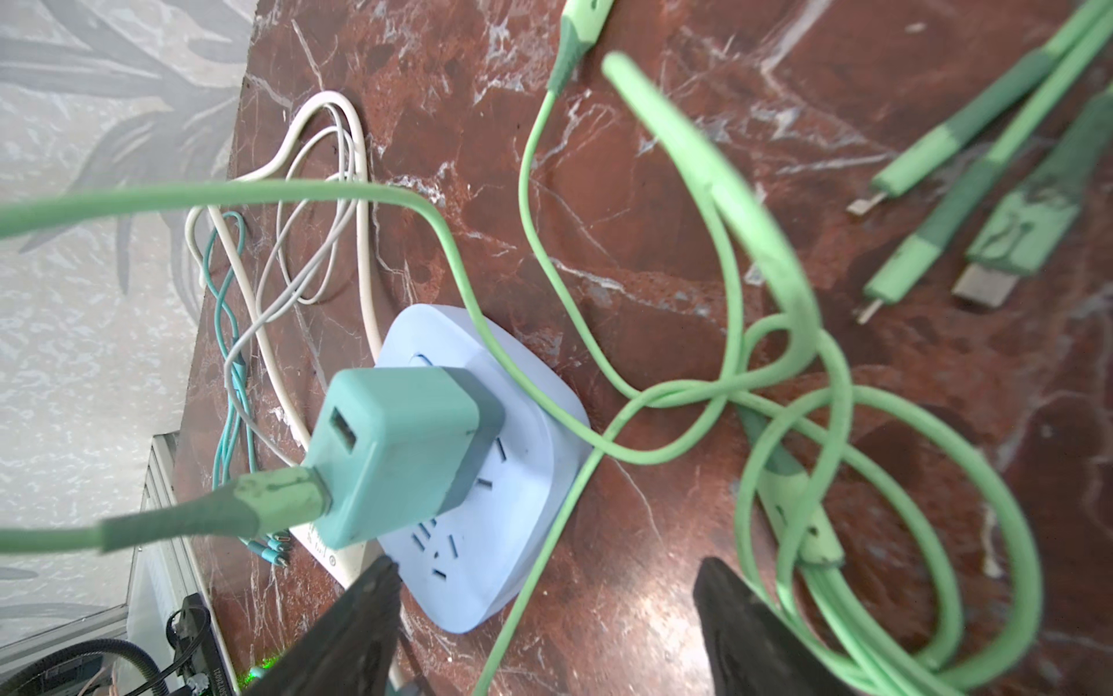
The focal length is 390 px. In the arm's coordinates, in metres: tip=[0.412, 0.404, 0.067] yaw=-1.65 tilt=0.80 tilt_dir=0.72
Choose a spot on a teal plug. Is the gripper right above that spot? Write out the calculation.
Teal plug: at (407, 428)
Going straight down, the gripper lands at: (626, 512)
Gap right in the picture ≈ -0.027 m
Gap up in the picture ≈ 0.033 m
Picture right, in the arm's axes = (cos(yaw), sin(yaw)) = (cos(-1.65), sin(-1.65)) = (-0.079, -0.997)
Picture up, in the arm's axes = (-sin(yaw), cos(yaw)) = (0.997, -0.079)
Move = gap right · picture right + gap up · picture up = -0.027 · (-0.079, -0.997) + 0.033 · (0.997, -0.079) = (0.035, 0.024) m
New position = tip + move = (0.412, 0.404) + (0.035, 0.024) = (0.447, 0.428) m
Distance to move = √(0.035² + 0.024²) = 0.042 m
Lined up (within 0.02 m)? 0.042 ≥ 0.02, so no
